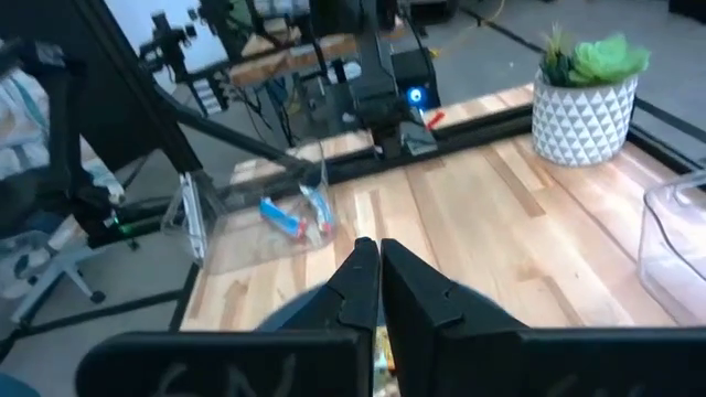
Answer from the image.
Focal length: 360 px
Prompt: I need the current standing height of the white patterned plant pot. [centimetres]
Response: Roughly 11.8 cm.

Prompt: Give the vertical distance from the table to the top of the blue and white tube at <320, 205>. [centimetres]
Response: Roughly 6.3 cm.

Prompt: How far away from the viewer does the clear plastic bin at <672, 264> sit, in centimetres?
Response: Roughly 39.1 cm.

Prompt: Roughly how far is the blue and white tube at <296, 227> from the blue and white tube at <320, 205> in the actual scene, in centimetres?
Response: Roughly 5.2 cm.

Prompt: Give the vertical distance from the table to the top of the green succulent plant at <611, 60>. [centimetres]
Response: Roughly 16.6 cm.

